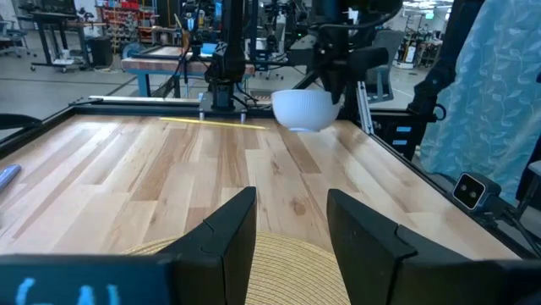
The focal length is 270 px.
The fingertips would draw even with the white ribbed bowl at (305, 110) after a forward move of 41.7 cm.
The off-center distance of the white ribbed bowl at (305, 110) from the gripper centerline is 5.1 cm right.
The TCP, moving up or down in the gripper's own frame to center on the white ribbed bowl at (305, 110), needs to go 4.2 cm down.
